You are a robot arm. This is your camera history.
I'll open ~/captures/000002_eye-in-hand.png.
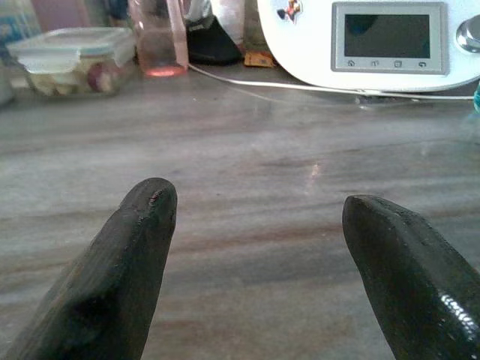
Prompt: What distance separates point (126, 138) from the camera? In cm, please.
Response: 25.7

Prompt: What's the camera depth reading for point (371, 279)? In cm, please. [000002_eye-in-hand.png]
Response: 8.3

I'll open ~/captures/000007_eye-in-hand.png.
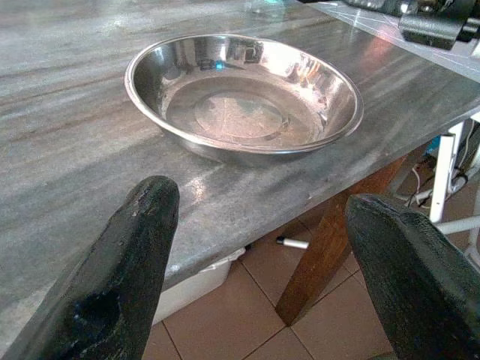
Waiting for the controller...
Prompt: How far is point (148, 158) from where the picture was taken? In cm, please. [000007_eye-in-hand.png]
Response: 19.1

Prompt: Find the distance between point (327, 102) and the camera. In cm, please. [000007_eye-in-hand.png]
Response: 25.3

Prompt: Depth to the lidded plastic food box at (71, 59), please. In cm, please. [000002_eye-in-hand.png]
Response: 32.8

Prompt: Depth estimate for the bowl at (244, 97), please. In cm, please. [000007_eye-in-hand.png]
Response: 25.3

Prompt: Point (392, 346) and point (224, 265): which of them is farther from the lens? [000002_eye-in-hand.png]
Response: point (224, 265)

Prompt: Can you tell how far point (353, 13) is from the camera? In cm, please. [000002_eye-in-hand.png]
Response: 34.4

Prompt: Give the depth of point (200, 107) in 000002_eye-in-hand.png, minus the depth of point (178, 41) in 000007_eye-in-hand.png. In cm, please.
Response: 6.8

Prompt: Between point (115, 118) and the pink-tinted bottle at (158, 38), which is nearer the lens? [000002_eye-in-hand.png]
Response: point (115, 118)

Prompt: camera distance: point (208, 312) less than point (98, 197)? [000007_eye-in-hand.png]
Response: no

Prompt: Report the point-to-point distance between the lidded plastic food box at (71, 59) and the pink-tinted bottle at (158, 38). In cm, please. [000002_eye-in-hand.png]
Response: 14.8

